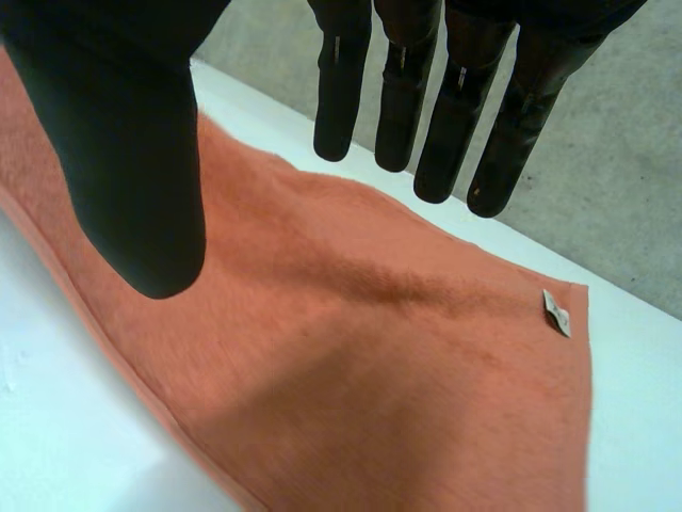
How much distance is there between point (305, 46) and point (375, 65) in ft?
0.520

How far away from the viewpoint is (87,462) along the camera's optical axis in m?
0.158

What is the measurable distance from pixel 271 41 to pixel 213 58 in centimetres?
17.1

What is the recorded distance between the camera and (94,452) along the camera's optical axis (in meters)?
0.162

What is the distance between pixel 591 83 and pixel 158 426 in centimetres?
62.6

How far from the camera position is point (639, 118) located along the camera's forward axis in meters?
0.527

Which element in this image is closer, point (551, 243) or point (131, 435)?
point (131, 435)

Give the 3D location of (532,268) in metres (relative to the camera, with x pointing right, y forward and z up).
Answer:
(0.244, 0.524, -0.020)

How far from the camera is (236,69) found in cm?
88.3

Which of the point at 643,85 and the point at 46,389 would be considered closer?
the point at 46,389

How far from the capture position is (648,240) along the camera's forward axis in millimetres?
550

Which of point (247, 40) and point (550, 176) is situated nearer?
point (550, 176)

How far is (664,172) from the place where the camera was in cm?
52.5

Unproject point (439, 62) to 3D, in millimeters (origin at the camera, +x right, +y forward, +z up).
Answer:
(158, 646, 294)

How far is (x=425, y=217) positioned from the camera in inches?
21.68

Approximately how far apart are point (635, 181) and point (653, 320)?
0.179m

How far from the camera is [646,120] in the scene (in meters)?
0.524

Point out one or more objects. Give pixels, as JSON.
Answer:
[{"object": "small white label", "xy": [554, 312]}, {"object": "flat cloth", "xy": [374, 363]}]
